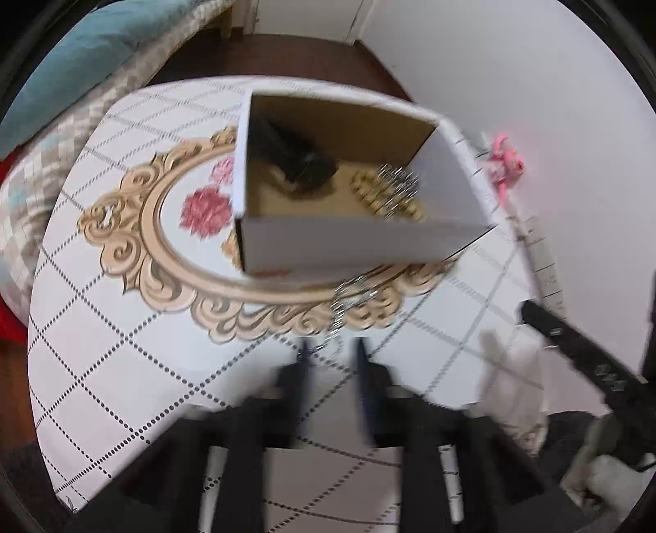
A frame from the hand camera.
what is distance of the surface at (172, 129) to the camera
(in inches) 7.7
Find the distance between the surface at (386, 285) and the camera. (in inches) 7.8
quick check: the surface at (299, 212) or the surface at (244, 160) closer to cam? surface at (244, 160)
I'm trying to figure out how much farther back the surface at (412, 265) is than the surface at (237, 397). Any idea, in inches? 2.8
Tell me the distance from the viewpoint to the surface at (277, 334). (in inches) 6.4
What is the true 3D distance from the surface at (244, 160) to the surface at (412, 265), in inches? 6.3
